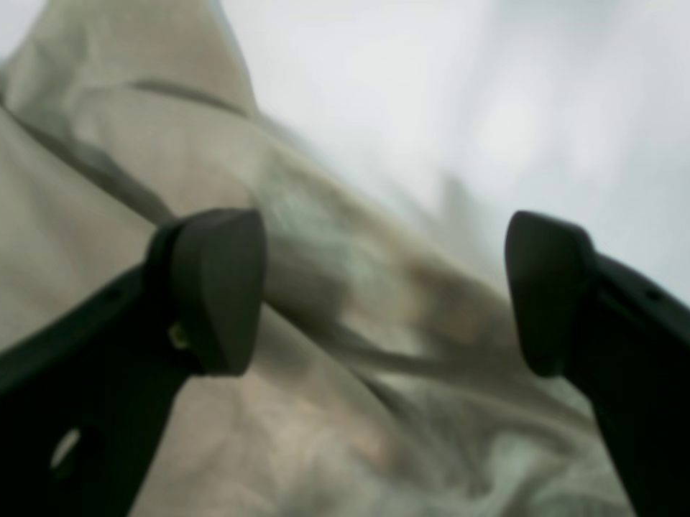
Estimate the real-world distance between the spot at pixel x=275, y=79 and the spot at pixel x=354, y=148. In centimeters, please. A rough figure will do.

4 cm

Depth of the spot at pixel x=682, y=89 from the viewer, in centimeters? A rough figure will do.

12 cm

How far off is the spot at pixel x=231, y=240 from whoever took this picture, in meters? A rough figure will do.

0.09 m

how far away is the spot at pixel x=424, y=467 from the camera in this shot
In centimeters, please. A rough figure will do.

13 cm

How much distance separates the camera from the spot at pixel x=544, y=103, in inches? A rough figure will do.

5 in

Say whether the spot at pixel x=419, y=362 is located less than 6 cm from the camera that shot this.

no

